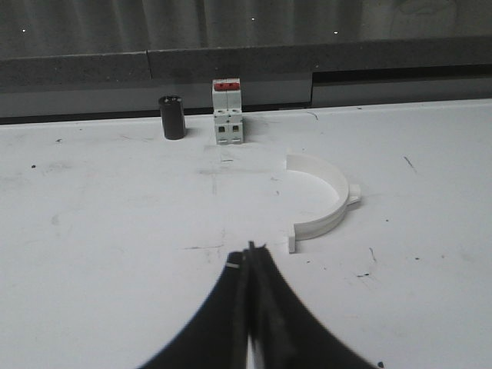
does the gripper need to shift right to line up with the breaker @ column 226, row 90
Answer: No.
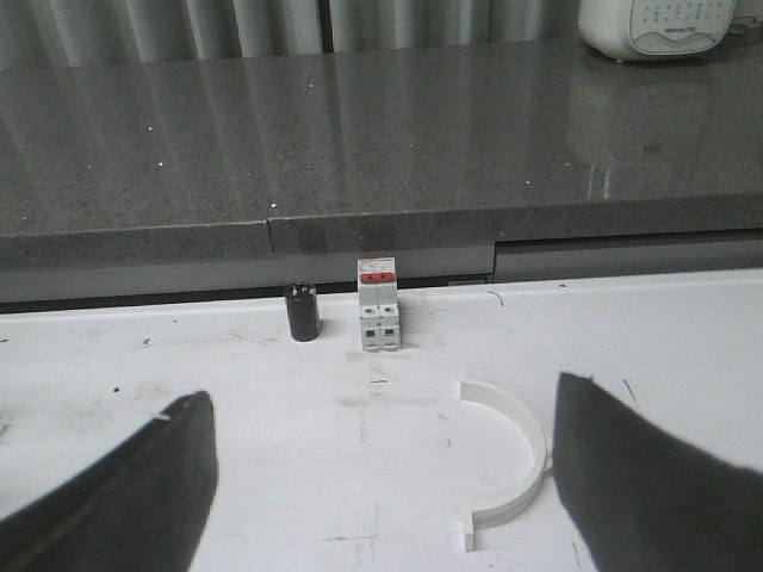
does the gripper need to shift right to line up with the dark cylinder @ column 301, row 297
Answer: No.
